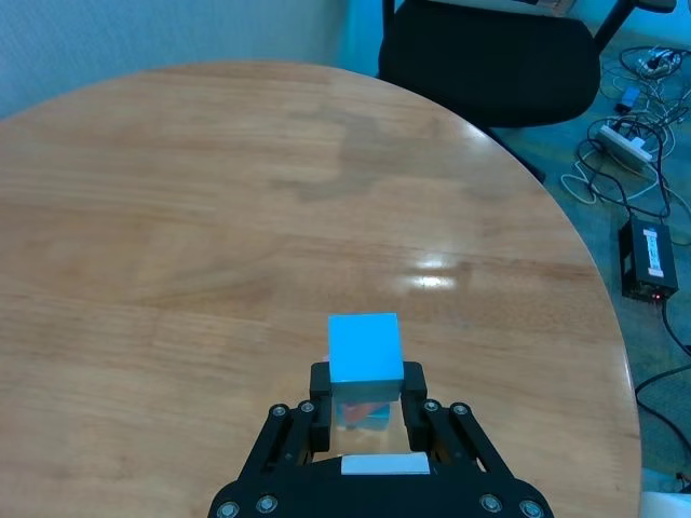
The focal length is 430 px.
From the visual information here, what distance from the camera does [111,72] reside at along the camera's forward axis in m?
0.527

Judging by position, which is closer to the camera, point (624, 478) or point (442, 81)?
point (624, 478)

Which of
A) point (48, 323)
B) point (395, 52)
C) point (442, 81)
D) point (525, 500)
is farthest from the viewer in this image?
point (395, 52)

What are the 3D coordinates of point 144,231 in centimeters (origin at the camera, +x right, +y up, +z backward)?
(-15.6, 2.5, -33.4)

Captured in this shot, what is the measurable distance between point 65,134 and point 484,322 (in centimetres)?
40.9

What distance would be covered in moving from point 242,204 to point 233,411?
0.167 meters

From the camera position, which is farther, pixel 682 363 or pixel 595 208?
pixel 595 208

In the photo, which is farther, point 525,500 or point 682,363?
point 682,363

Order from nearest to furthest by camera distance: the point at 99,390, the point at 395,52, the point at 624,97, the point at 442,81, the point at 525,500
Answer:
the point at 525,500
the point at 99,390
the point at 442,81
the point at 395,52
the point at 624,97

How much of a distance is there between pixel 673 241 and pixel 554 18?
744 mm

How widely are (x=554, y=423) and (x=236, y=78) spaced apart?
423mm

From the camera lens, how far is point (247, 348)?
11.05 inches

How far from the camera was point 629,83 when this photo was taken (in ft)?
5.567

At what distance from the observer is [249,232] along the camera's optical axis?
334mm

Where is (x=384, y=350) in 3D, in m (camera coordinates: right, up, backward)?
(0.018, -0.034, -0.168)

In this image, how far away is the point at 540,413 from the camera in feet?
0.843

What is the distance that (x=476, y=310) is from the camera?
296mm

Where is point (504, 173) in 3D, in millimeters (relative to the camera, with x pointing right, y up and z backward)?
(143, 79, -369)

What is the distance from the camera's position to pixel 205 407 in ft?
0.851

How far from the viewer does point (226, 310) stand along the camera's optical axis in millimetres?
296

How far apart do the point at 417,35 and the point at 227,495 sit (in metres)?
1.185

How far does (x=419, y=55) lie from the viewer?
3.348 feet

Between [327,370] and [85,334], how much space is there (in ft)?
0.674
